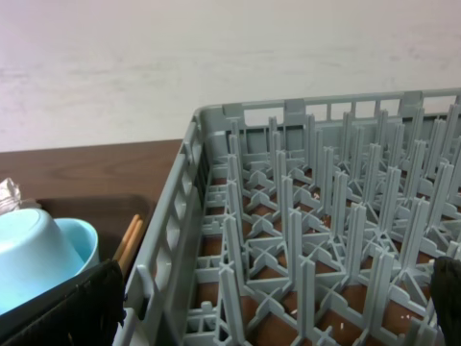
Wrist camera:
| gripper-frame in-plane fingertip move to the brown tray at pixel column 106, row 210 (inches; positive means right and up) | [-8.8, -5.9] |
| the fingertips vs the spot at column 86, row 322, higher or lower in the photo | higher |
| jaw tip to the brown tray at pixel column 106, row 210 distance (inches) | 15.3 |
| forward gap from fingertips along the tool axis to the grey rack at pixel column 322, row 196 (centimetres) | 26.6 |
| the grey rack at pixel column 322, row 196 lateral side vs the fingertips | right |
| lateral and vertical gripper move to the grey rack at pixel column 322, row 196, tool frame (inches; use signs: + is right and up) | [2.4, -4.6] |
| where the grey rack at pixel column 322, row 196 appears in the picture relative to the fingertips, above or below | above |
